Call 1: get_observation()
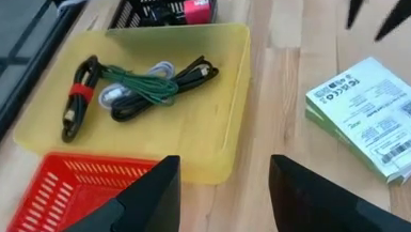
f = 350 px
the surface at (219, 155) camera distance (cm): 33.1
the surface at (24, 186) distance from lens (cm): 42.1
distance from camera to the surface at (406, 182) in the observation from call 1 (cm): 32.7
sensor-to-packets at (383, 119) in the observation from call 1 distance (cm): 33.2
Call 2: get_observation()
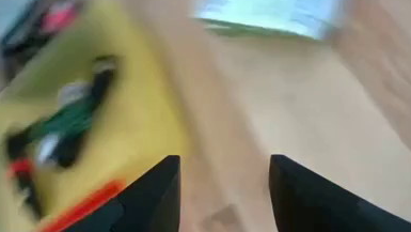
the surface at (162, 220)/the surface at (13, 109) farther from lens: surface at (13, 109)
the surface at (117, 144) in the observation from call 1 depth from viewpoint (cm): 43.0
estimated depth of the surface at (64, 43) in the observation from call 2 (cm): 37.8
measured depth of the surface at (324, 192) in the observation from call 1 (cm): 7.9
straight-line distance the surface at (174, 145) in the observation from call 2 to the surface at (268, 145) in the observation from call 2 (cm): 9.6
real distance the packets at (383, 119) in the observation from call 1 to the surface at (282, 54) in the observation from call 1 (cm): 16.8
